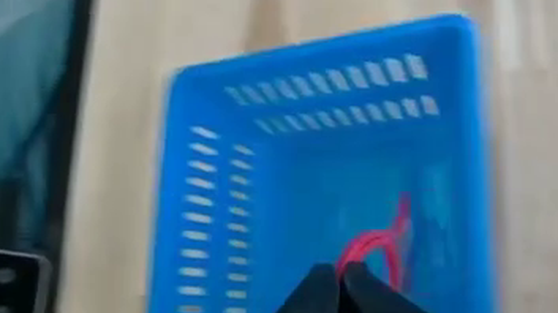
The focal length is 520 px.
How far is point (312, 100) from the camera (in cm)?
20.2
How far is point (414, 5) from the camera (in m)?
0.225
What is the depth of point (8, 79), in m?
0.500
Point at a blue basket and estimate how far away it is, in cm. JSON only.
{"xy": [324, 127], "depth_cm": 21.9}
